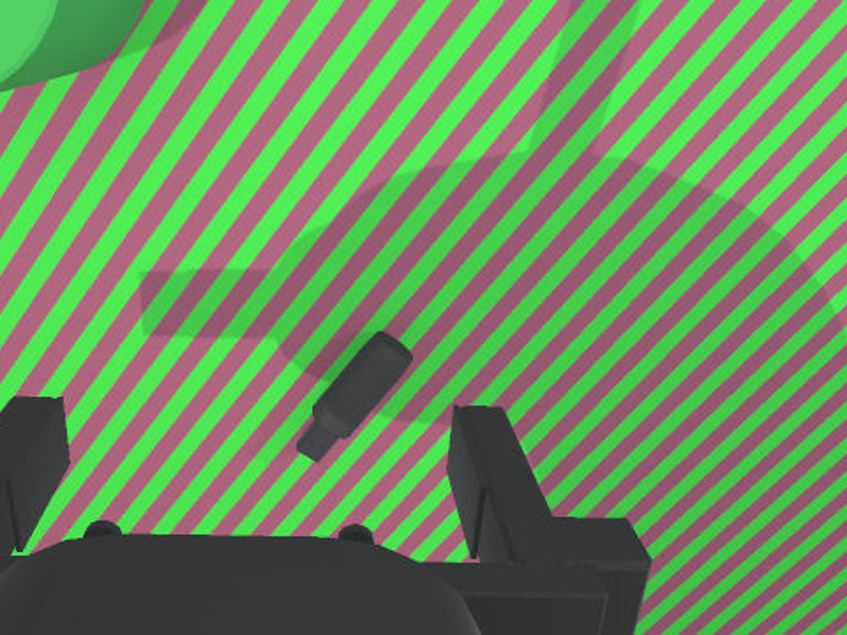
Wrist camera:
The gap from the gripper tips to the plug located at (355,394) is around 0.057 m.
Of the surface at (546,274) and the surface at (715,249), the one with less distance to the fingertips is the surface at (546,274).
